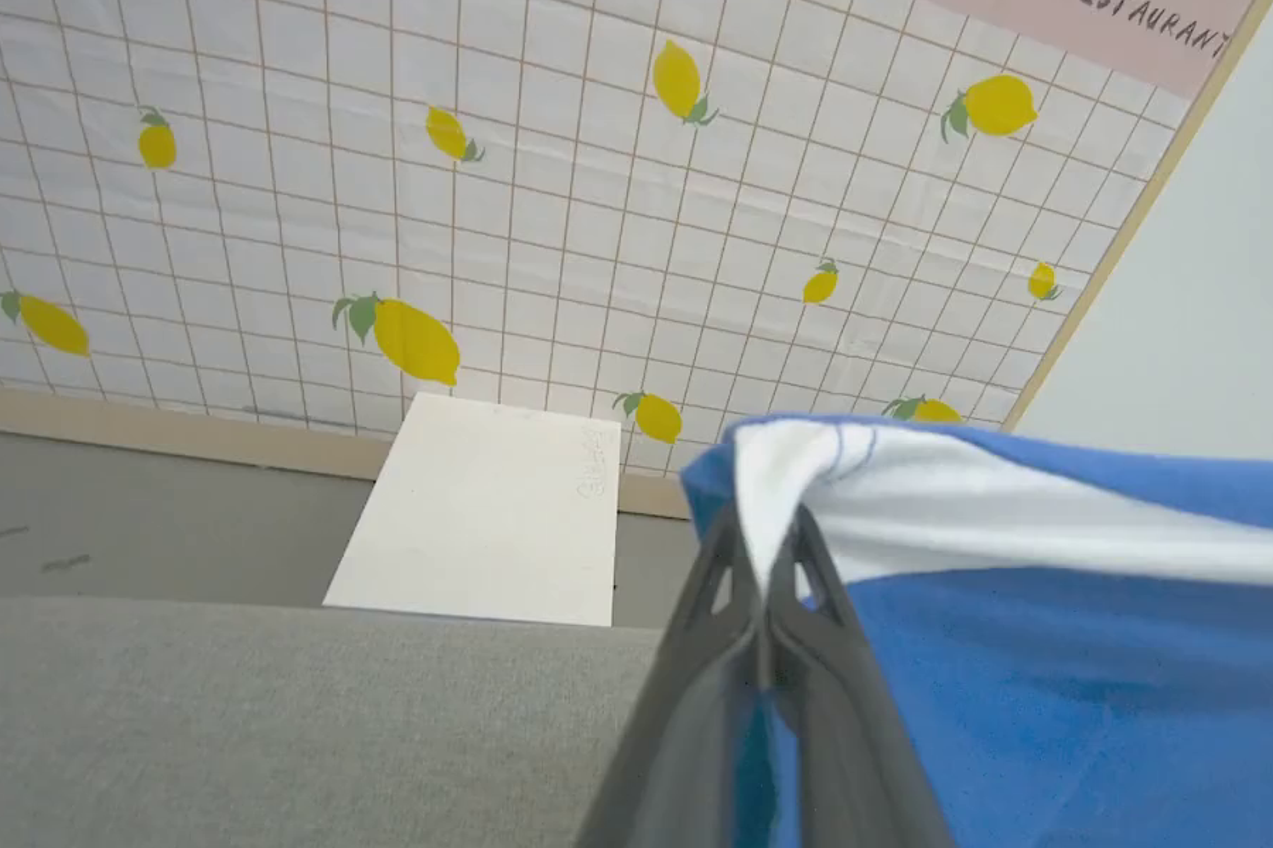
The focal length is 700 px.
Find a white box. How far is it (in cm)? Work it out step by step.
Location: (485, 506)
Edge pixels: (369, 497), (615, 520)
Apparent size = √((615 - 369)² + (520 - 497)²) = 247 px
Physical size ≈ 22.0 cm
Distance = focal length · physical size / apparent size = 700 · 22.0 / 247 = 62.3 cm
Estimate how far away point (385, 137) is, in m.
0.572
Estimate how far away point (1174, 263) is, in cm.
83.8
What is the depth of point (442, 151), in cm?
58.5
